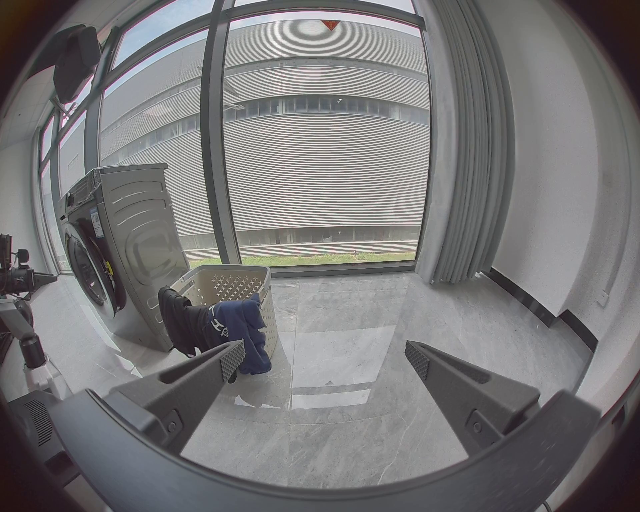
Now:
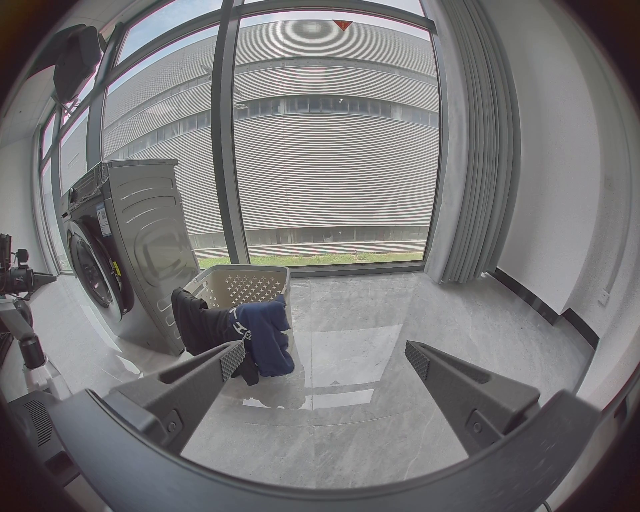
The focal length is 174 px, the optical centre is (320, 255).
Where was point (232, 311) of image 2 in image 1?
[211, 308]
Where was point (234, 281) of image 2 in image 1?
[220, 280]
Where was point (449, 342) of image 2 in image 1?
[436, 344]
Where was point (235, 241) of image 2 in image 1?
[225, 242]
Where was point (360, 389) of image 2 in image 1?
[340, 390]
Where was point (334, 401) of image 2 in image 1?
[313, 400]
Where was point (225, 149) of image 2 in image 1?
[215, 152]
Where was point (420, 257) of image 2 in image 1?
[413, 257]
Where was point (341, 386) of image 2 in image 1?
[320, 385]
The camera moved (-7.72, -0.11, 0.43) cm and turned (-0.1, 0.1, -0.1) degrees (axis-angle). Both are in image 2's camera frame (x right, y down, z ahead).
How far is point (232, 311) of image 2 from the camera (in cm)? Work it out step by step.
Match in image 1: (211, 308)
Lens distortion: too large to triangulate
Depth by eye ≈ 45.3 cm
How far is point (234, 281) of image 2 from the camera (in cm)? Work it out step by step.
Match in image 1: (220, 280)
Lens distortion: too large to triangulate
Depth by eye ≈ 71.0 cm
